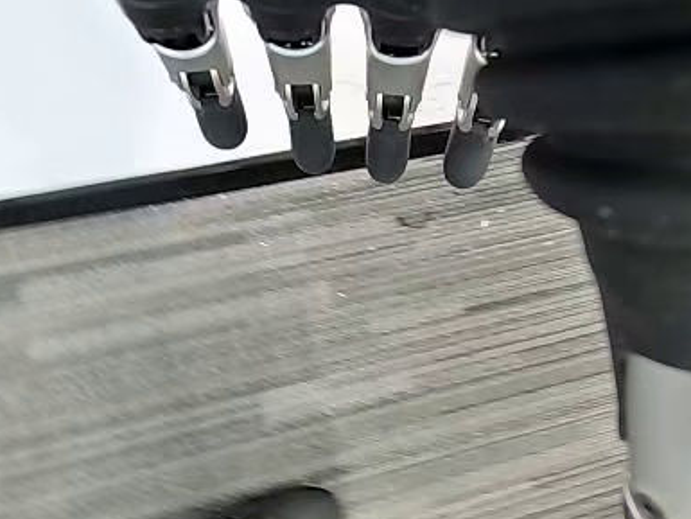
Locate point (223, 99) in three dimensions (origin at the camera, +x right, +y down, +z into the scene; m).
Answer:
(-0.031, -0.040, 0.147)

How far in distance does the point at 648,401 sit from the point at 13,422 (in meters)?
0.602

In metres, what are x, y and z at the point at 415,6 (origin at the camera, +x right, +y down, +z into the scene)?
(0.010, -0.034, 0.079)

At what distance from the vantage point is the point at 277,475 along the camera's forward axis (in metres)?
0.549

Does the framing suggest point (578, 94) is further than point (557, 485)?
No

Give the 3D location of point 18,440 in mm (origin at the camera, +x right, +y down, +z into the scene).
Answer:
(-311, 173, 530)

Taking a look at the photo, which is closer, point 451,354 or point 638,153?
point 638,153

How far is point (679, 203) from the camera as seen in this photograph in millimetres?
52

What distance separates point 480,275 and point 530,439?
0.185 metres

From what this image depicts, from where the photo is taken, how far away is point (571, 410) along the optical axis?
60.4 centimetres

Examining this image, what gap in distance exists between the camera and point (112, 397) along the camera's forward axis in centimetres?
55.1

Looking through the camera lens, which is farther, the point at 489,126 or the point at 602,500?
the point at 602,500

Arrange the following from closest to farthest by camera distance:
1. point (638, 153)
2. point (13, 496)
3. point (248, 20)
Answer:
1. point (638, 153)
2. point (248, 20)
3. point (13, 496)

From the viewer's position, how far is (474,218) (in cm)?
65.2

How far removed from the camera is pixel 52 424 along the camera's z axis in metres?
0.538

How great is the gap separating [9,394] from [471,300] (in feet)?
1.573

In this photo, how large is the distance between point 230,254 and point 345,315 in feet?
0.458

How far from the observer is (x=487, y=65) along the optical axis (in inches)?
2.44

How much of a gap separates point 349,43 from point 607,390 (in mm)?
454

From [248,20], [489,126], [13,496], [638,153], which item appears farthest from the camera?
[13,496]

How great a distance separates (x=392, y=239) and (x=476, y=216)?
0.342 ft

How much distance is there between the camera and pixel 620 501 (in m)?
0.581

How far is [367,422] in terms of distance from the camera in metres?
0.573
